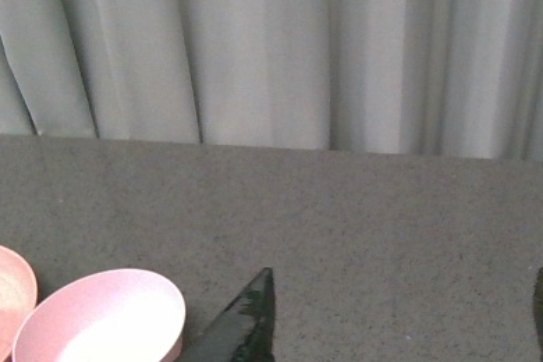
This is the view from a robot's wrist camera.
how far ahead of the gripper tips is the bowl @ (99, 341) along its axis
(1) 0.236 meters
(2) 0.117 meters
1
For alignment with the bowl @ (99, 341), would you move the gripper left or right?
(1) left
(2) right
1
